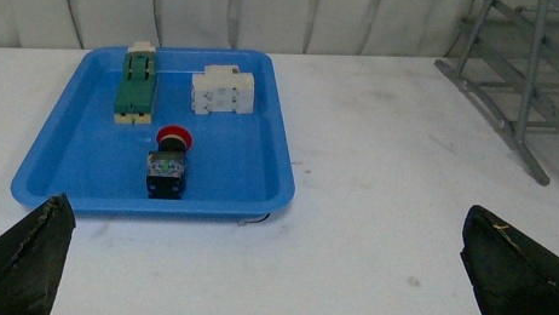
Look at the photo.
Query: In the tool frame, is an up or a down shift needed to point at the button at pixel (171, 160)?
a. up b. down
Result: b
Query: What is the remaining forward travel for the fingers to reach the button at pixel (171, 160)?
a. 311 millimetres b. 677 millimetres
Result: a
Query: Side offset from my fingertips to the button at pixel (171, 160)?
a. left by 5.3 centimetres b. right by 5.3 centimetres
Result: a
